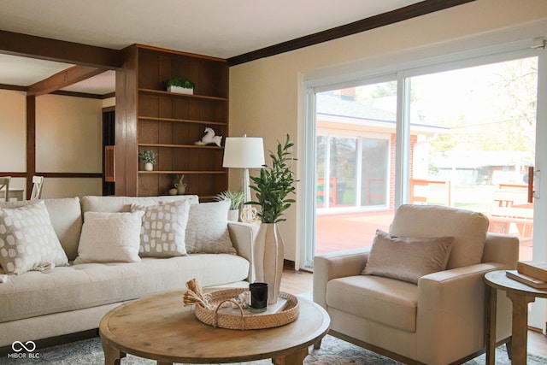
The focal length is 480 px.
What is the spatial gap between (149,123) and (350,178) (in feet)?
8.48

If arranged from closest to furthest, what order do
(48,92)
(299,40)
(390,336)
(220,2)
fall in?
(390,336)
(220,2)
(299,40)
(48,92)

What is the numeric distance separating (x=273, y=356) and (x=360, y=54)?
3497 mm

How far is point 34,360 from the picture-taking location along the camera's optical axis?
107 inches

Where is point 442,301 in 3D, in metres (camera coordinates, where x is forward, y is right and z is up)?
(2.39, 0.83, -0.59)

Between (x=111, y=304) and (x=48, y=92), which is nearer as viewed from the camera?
(x=111, y=304)

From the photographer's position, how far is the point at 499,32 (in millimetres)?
3604

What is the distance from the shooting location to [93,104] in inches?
371

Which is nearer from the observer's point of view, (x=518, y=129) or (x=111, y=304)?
(x=111, y=304)

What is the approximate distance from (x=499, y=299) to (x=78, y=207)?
9.44ft

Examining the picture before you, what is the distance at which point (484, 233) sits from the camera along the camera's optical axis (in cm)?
289

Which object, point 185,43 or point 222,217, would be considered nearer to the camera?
point 222,217

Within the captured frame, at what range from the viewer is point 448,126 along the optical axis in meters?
4.13

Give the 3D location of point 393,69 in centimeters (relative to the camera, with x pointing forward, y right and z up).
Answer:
(439, 109, 102)

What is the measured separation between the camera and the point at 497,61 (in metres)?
3.67

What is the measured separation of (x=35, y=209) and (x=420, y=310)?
2472 millimetres

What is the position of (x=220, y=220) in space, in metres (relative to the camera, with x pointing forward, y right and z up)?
(3.86, -0.42, -0.30)

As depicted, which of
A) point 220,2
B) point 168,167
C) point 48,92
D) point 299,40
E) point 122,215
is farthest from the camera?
point 48,92

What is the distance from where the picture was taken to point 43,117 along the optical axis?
8.91 metres

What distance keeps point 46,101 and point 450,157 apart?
754 cm

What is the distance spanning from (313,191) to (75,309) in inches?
117

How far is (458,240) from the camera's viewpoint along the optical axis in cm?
291

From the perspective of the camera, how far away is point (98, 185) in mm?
9539
